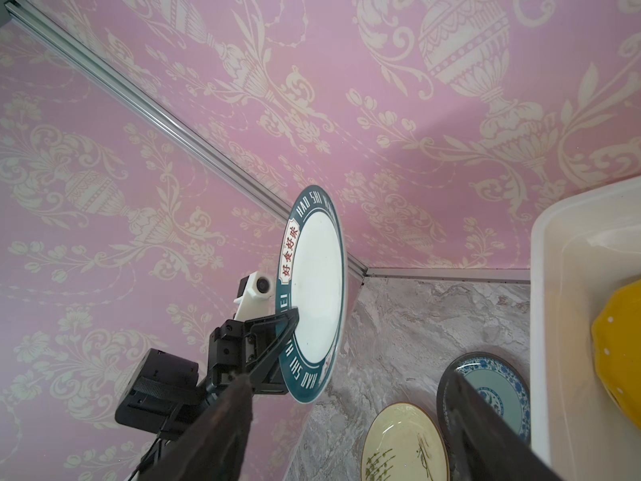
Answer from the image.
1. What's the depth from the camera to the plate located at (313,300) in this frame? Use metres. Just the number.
0.287
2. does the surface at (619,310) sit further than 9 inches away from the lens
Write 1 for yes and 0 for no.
1
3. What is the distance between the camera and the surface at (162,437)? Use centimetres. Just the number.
32.9
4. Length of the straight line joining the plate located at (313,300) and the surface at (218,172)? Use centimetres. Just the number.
55.2
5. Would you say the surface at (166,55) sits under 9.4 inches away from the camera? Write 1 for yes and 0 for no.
0
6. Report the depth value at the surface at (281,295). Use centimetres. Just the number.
33.1
